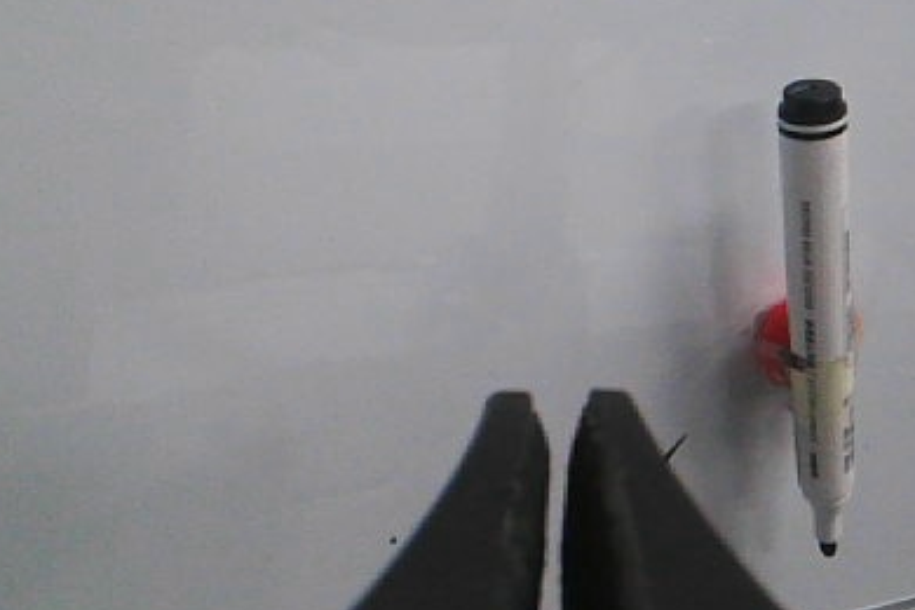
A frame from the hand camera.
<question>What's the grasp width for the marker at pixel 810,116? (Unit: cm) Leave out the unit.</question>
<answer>1.5</answer>
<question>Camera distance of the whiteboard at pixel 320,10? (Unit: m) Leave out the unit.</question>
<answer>0.225</answer>
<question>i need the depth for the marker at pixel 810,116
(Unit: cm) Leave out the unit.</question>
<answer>24.4</answer>
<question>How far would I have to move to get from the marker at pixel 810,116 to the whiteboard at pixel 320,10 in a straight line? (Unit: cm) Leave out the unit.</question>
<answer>10.3</answer>
